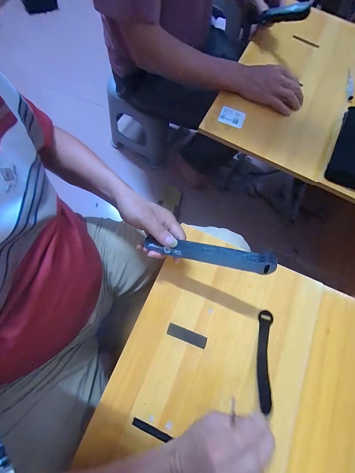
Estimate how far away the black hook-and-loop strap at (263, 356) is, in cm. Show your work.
Opposite edges: (264, 310), (264, 414)
Real span ≈ 18.0 cm
Span in the image = 414 − 310 = 104 px
Focal length ≈ 210 px
Distance from the camera = focal length × real span / span in the image = 210 × 18.0 / 104 = 36.3 cm
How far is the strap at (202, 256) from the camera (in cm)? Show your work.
Opposite edges: (143, 244), (277, 266)
Real span ≈ 20.4 cm
Span in the image = √((277 − 143)² + (266 − 244)²) = 136 px
Distance from the camera = focal length × real span / span in the image = 210 × 20.4 / 136 = 31.5 cm
